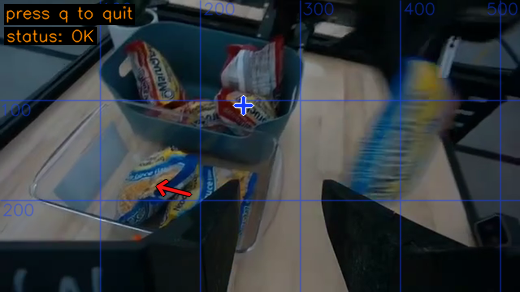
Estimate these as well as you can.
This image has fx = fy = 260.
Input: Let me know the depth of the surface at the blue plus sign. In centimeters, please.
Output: 38.2 cm
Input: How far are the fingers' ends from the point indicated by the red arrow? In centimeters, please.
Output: 19.8 cm
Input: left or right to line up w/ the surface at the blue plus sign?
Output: left
